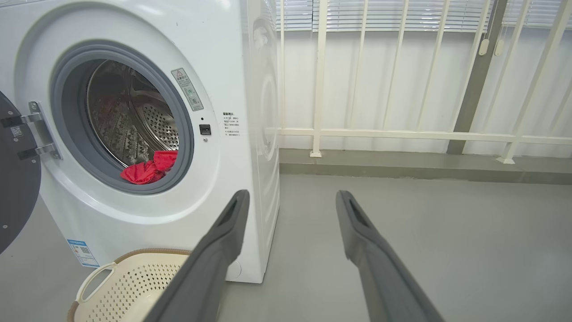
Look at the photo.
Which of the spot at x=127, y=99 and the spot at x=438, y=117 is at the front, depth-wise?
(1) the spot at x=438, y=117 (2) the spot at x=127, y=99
(2)

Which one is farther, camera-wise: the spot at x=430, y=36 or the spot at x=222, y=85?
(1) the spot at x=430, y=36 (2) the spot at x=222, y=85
(1)

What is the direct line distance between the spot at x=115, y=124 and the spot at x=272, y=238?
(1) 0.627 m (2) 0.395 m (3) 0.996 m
(1)

